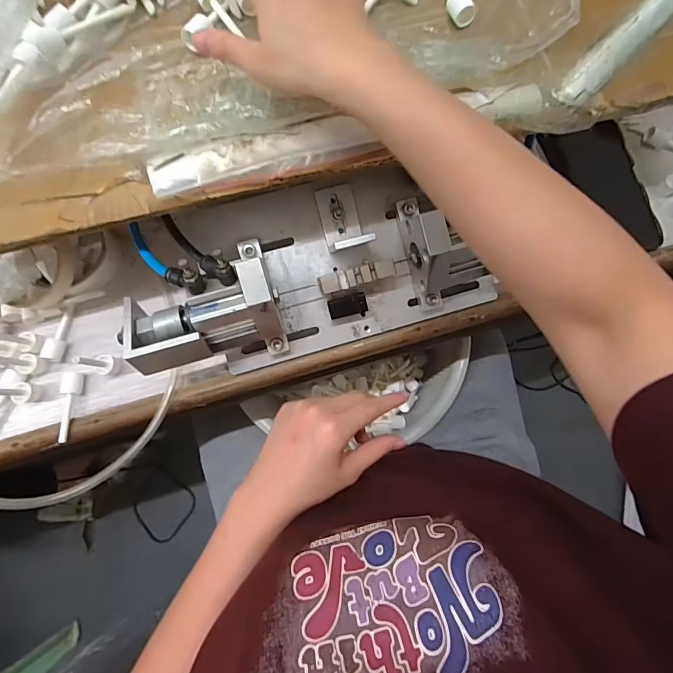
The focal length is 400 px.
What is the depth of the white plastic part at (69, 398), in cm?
39.0
